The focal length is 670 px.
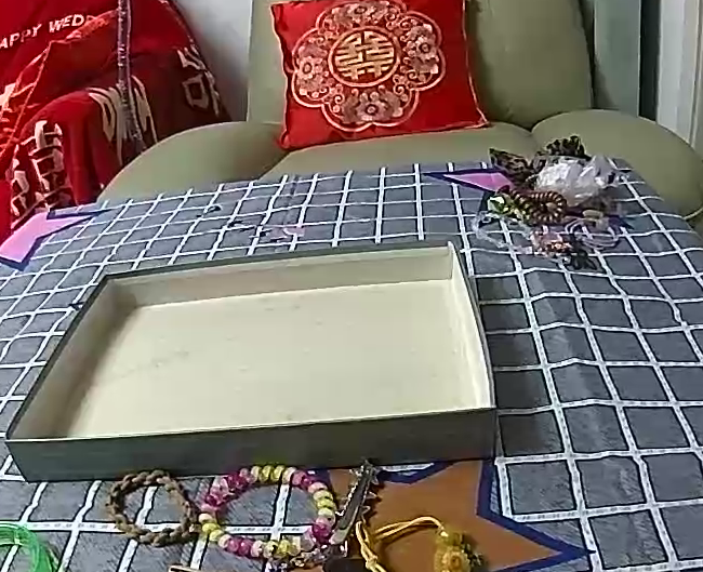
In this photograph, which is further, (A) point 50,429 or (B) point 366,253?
(B) point 366,253

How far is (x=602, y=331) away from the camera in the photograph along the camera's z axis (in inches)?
17.62

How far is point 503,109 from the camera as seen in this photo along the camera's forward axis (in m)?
1.35

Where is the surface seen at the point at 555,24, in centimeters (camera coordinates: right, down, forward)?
(44.1, -60.2, 136.5)

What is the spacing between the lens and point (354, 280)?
52.8cm

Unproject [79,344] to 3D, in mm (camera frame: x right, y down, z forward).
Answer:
(-204, 38, 468)

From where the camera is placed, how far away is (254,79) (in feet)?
4.98

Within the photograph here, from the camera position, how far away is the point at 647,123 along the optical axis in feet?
3.39

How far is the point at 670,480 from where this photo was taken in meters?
0.32

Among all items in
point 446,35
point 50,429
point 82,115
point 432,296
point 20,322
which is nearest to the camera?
point 50,429

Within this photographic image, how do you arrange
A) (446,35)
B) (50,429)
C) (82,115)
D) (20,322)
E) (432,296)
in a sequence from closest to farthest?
(50,429) < (432,296) < (20,322) < (82,115) < (446,35)

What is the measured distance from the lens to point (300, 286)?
0.53 metres

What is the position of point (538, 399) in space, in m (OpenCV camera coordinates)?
(0.113, 0.067, 0.389)

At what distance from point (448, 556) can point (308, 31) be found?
1252 mm

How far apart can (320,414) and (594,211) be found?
0.37 metres

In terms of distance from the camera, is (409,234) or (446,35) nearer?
(409,234)

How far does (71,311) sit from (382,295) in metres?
0.28

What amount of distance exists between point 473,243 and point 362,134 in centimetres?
73.8

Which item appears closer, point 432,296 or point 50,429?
point 50,429

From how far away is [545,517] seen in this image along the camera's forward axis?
12.13 inches

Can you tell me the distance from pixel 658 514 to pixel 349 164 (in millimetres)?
935

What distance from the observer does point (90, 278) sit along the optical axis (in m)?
0.61

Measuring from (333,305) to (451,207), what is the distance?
0.707 feet
